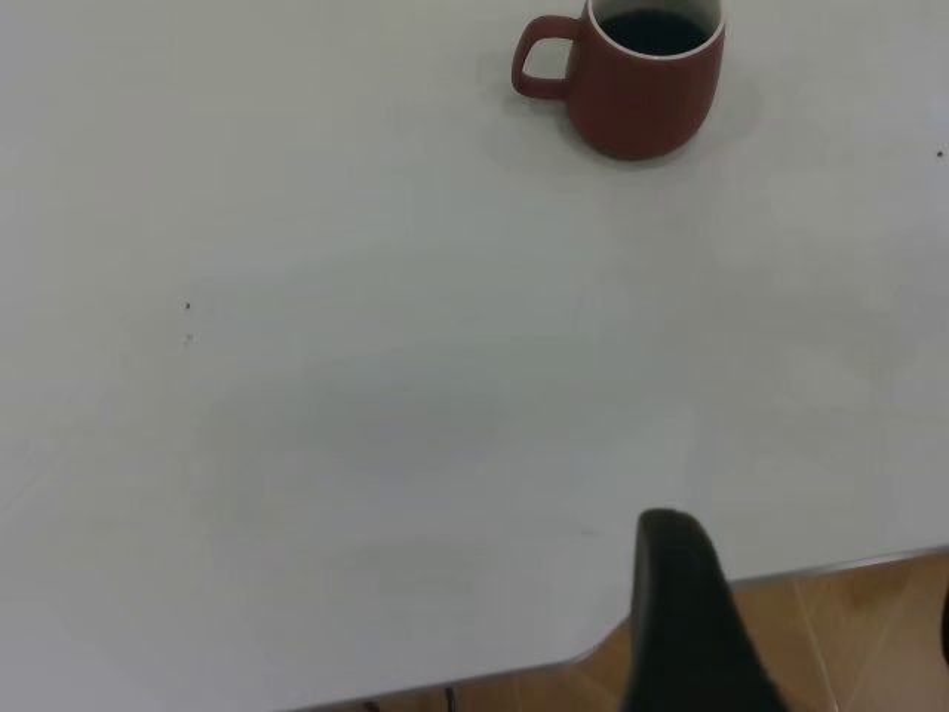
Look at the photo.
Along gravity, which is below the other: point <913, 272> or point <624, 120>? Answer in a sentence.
It's point <913, 272>.
